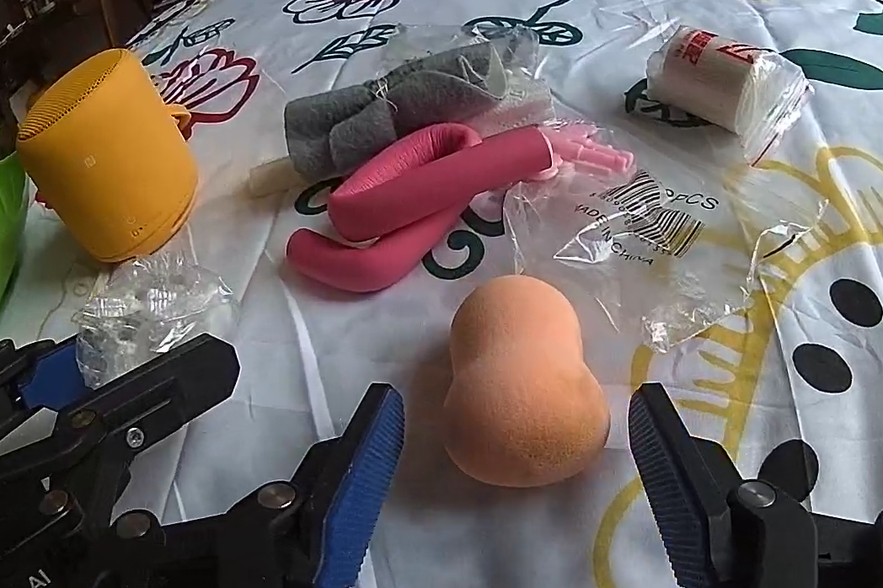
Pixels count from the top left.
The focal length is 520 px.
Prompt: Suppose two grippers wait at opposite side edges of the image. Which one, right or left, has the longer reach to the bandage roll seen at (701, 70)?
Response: left

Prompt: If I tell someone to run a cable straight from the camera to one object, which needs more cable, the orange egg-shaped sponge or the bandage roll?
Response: the bandage roll

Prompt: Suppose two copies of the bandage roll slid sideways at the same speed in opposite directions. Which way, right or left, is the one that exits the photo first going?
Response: right

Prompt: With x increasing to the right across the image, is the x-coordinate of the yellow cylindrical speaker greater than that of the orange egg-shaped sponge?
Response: no

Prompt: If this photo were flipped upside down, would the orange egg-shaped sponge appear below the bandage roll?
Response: no

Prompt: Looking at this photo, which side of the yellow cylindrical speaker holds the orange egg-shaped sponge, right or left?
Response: right

